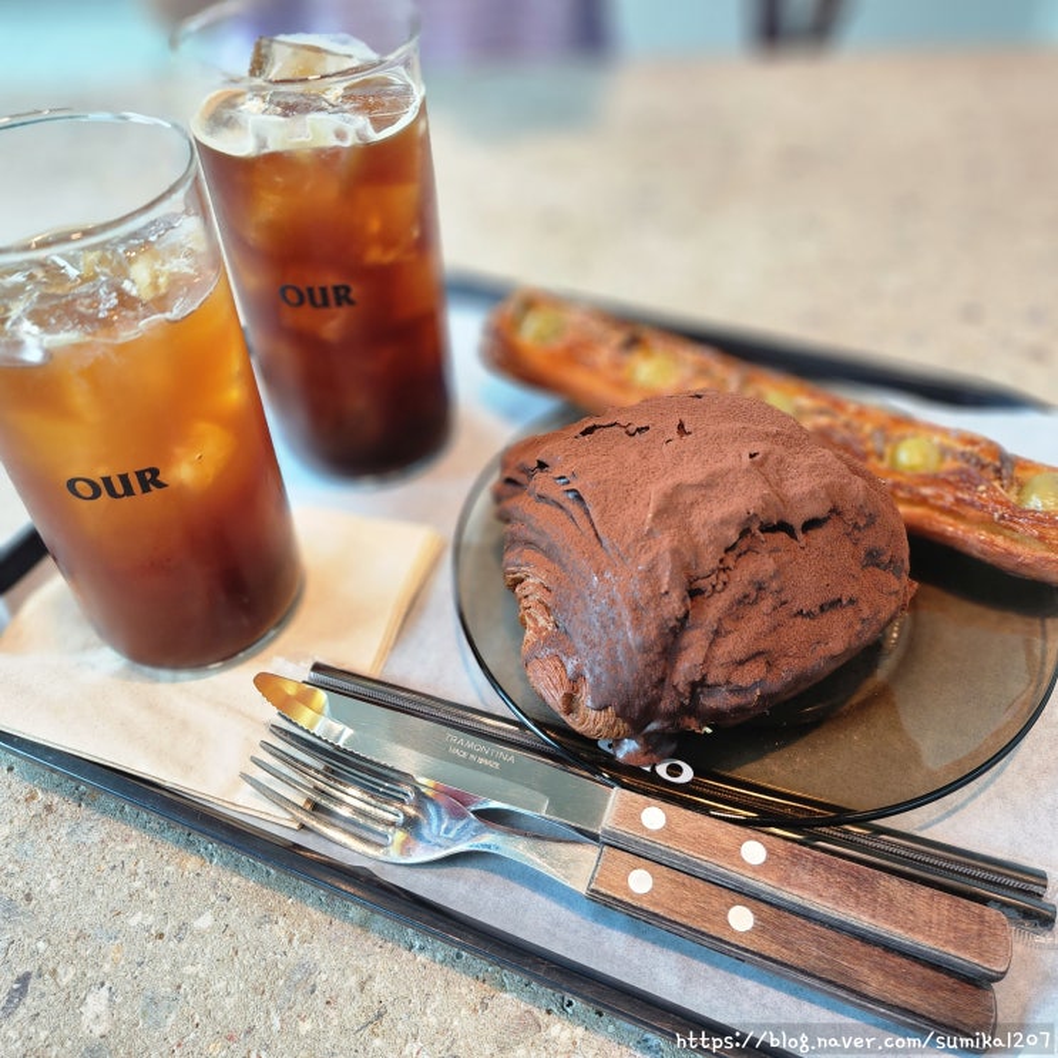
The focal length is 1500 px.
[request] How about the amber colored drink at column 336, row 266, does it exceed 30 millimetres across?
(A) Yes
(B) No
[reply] (A) Yes
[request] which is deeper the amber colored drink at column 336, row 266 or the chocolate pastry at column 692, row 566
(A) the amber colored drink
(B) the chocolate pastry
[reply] (A) the amber colored drink
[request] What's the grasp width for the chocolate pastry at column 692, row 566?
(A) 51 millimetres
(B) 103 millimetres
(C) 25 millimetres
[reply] (B) 103 millimetres
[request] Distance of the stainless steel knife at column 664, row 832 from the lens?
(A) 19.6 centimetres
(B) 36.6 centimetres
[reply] (B) 36.6 centimetres
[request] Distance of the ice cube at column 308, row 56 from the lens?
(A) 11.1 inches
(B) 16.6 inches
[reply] (B) 16.6 inches
